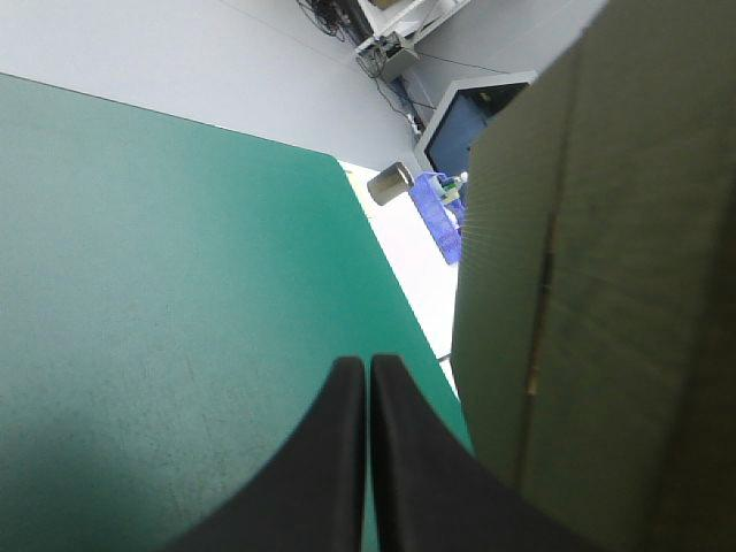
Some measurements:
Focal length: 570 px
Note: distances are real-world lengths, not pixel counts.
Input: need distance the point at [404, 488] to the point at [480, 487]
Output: 9 millimeters.
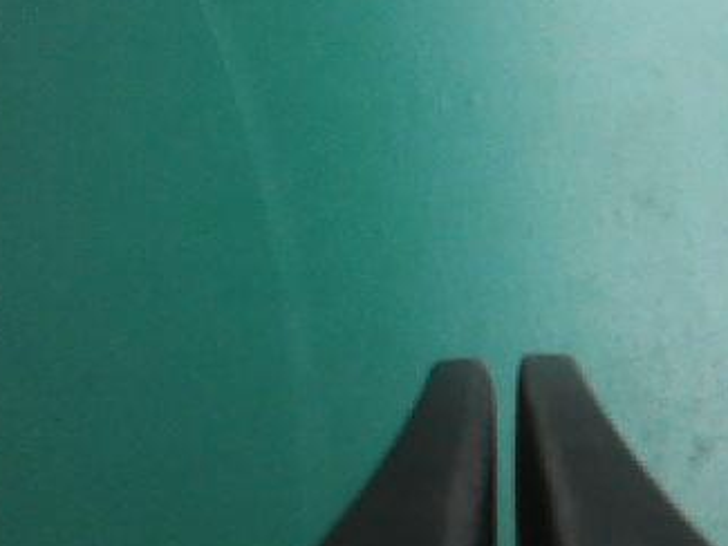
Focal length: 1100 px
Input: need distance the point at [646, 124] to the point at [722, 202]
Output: 38 millimeters.
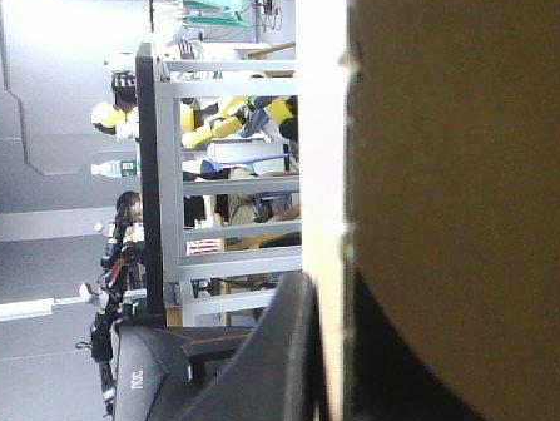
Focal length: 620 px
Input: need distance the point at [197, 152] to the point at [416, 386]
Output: 3441 millimeters.
